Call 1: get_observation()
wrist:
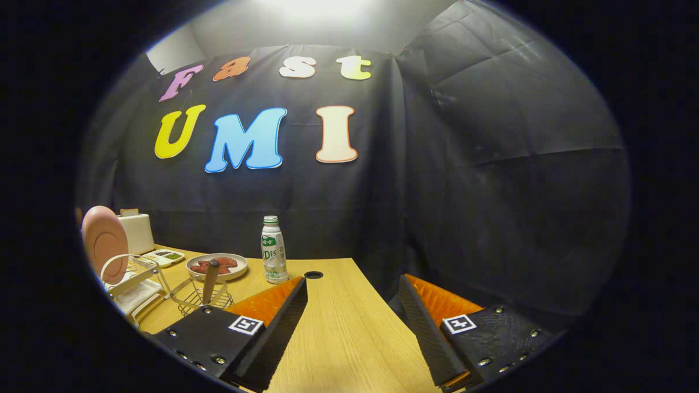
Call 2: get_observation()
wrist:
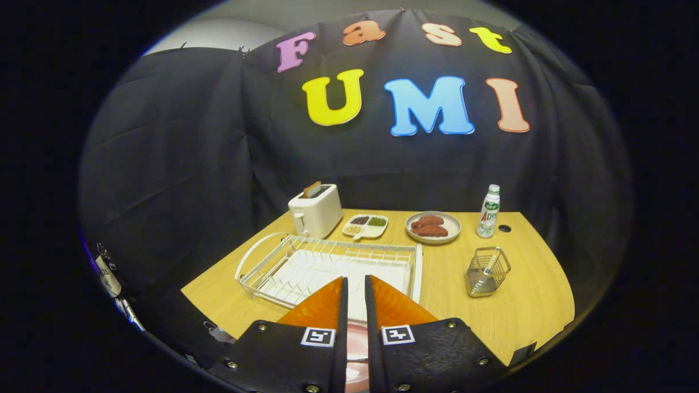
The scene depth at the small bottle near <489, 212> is 18.6 inches.
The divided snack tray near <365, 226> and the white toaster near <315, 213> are 8.1 inches apart.
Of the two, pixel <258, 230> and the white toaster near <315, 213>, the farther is pixel <258, 230>.
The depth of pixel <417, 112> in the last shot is 27.1 inches.
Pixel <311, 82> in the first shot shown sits 29.7 inches from the camera.
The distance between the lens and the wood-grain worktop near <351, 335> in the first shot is 7.7 inches.
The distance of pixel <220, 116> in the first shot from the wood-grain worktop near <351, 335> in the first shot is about 38.9 inches.
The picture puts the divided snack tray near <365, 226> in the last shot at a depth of 28.0 inches.
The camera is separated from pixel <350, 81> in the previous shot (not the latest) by 31.1 inches.
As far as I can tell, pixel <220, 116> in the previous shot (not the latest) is 25.5 inches from the camera.
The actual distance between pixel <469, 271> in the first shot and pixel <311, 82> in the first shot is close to 42.4 inches.
